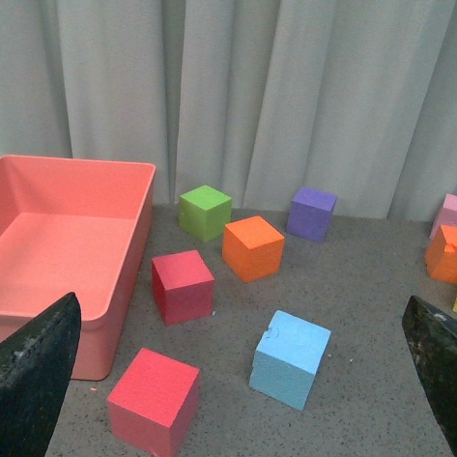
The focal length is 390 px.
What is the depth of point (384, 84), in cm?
57.6
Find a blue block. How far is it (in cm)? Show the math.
Position in the image: (291, 348)
Endpoints: (273, 397), (301, 320)
Span in the image = √((301 − 273)² + (397 − 320)²) = 82 px
Actual span ≈ 8.2 cm
Distance from the camera = focal length × actual span ÷ span in the image = 390 × 8.2 ÷ 82 = 39.0 cm
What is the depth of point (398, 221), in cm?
70.4
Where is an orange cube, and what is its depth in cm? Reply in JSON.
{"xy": [456, 248], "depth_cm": 53.1}
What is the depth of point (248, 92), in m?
0.613
